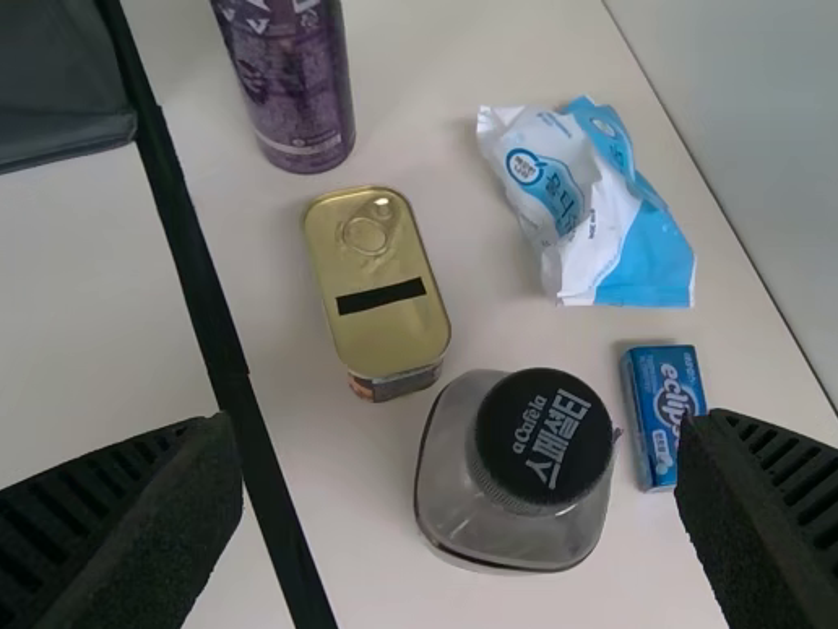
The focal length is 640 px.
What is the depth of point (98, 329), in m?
0.328
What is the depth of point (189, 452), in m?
0.098
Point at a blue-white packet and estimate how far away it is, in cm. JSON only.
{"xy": [603, 231], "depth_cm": 31.5}
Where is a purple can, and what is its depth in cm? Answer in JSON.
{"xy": [285, 44], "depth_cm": 28.3}
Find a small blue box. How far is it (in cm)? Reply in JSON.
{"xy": [663, 390], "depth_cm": 34.3}
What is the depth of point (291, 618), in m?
0.300
